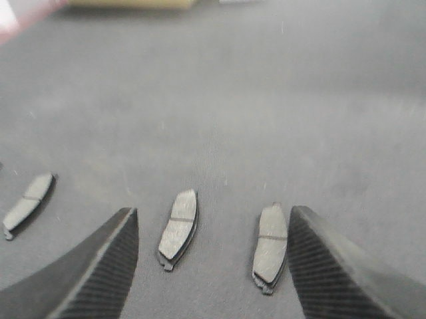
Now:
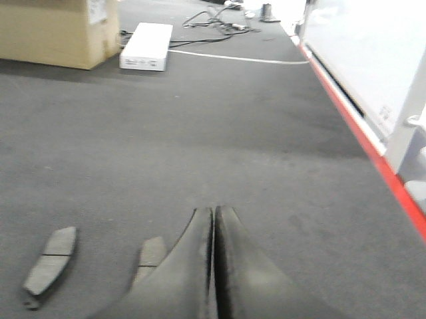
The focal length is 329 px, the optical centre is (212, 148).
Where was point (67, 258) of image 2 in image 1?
[191, 223]
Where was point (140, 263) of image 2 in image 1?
[260, 233]
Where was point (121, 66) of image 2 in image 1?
[220, 0]
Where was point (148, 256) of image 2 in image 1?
[267, 227]
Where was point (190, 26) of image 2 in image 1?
out of view
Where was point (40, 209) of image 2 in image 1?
[162, 170]
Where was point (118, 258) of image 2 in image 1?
[237, 225]
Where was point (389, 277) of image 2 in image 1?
out of view
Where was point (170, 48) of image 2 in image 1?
out of view
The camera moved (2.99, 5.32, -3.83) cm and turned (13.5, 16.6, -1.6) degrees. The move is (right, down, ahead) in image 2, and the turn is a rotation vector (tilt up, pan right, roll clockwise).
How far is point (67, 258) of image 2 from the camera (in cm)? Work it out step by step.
Same point in image 1: (191, 223)
Lens distortion: small
With the camera's turn undone = (191, 223) rotated by (-13.5, -16.6, 1.6) degrees = (80, 318)
Shift in y = 318 - 258 = 60 px
Pixels from centre = 318 - 148 = 170 px
Depth = (focal length * move down - pixels from centre * move ahead) / shift = (329 * 5.32 - 170 * (-3.83)) / 60 = (1750.28 - (-651.1)) / 60 = 2401.38 / 60 = 40.0 cm
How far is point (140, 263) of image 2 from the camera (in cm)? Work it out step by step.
Same point in image 1: (260, 233)
Lens distortion: small
With the camera's turn undone = (260, 233) rotated by (-13.5, -16.6, 1.6) degrees = (160, 324)
Shift in y = 324 - 263 = 61 px
Pixels from centre = 324 - 148 = 176 px
Depth = (focal length * move down - pixels from centre * move ahead) / shift = (329 * 5.32 - 176 * (-3.83)) / 61 = (1750.28 - (-674.08)) / 61 = 2424.36 / 61 = 39.7 cm
